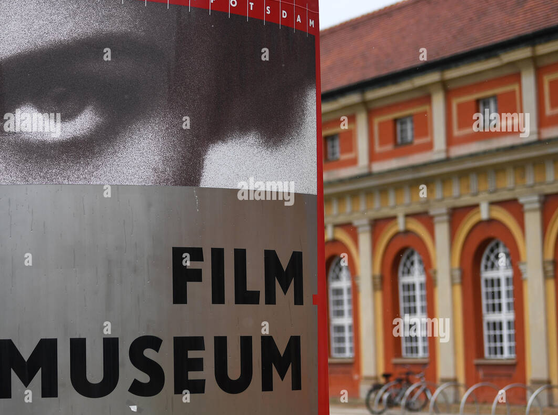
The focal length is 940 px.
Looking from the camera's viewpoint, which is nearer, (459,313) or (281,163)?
(281,163)

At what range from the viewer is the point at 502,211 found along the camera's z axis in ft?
89.9

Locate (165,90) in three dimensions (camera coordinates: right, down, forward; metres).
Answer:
(-0.45, -0.46, 3.73)

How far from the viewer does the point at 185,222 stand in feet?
12.1

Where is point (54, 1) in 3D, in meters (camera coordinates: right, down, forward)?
(-0.87, -0.80, 3.66)

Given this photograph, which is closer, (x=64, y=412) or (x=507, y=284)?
(x=64, y=412)

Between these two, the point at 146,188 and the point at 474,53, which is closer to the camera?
the point at 146,188

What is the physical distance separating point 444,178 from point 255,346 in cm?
2604

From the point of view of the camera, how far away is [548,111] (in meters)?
26.1

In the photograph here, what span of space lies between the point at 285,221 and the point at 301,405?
780mm

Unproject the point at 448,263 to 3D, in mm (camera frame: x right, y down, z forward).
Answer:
(5178, 1708, 28904)

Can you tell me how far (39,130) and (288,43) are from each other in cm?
116

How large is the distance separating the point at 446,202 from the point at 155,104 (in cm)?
2615

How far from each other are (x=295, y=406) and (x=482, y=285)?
25.0m

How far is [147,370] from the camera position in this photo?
3597 mm

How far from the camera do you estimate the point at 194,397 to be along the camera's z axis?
12.0ft

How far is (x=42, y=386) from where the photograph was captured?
3.54 m

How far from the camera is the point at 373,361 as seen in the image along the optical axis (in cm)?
3102

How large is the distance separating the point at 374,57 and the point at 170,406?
30.3 metres

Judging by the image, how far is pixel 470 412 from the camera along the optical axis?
2543 cm

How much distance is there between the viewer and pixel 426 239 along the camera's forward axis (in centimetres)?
2979
